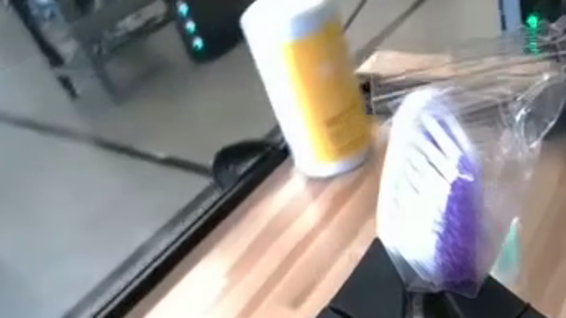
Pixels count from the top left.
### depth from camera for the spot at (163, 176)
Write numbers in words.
Two hundred seventy-seven centimetres

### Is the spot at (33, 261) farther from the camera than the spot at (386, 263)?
Yes

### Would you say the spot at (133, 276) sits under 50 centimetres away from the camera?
No

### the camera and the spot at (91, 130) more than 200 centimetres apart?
Yes

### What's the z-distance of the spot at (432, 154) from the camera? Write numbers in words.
Nine centimetres

